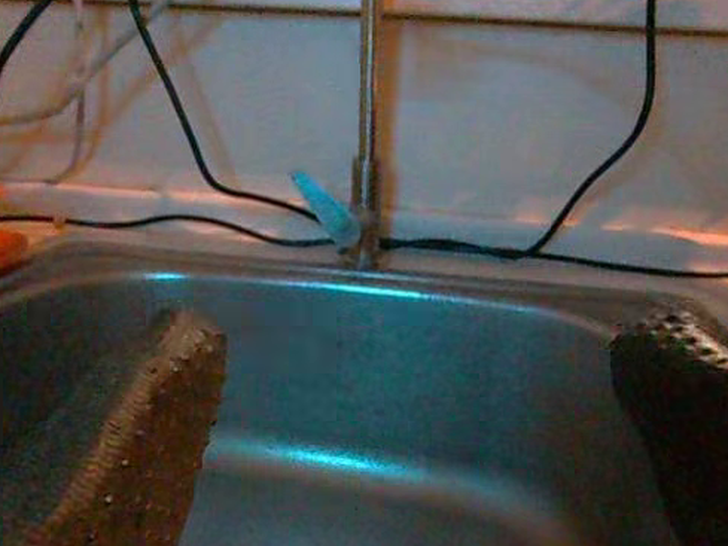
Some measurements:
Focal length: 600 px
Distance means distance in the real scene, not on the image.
measured distance pixel [514, 514] to pixel [29, 325]: 36 cm.
pixel [11, 304] depth from viewpoint: 41 cm.
camera-to-pixel [630, 332] distance: 9 cm.
pixel [567, 33] distance from viewpoint: 43 cm.
